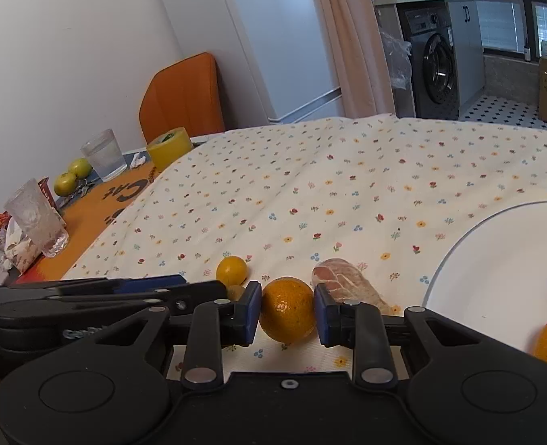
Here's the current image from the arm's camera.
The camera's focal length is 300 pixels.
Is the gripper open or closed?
Partly open, around the fruit
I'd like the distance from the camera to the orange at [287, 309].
5.8 inches
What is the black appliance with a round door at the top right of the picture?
It is a front-loading washing machine.
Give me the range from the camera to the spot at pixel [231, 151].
18.1 inches
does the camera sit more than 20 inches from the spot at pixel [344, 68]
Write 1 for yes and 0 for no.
1
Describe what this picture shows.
A black gripper reaches over a table with a floral cloth towards a round orange fruit, with a white plate to the right and a room with a chair and a washing machine behind.
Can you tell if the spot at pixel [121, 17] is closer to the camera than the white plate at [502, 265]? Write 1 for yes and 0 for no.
0
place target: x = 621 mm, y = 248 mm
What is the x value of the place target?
621 mm
